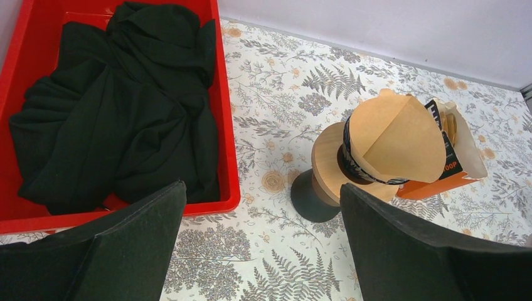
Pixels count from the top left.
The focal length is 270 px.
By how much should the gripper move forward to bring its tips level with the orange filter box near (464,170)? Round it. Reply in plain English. To be level with the orange filter box near (464,170), the gripper must still advance 15 cm.
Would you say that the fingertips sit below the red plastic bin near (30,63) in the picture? Yes.
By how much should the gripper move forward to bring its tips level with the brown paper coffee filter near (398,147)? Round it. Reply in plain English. To be level with the brown paper coffee filter near (398,147), the gripper must still advance 12 cm.
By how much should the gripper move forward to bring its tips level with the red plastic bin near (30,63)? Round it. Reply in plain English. To be level with the red plastic bin near (30,63), the gripper must still advance 27 cm.
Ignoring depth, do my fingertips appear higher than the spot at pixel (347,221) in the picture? Yes.
